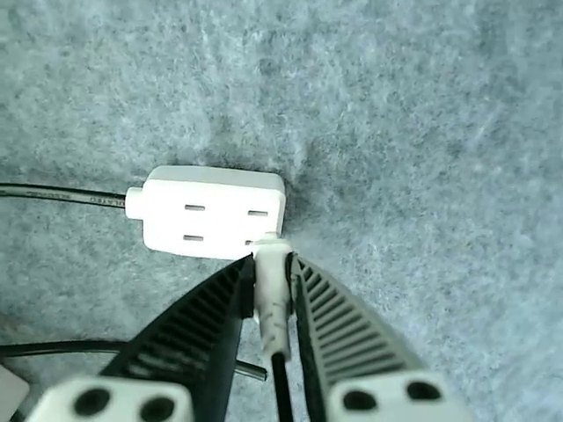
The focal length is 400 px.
- the white outlet block at pixel (212, 215) z distance from camera: 14.2 cm
- depth to the white two-prong plug at pixel (271, 286): 12.7 cm
- dist the white two-prong plug at pixel (271, 286) to the white outlet block at pixel (212, 215): 3.5 cm
- more remote of the surface at (256, 60) and the surface at (325, 240): the surface at (325, 240)
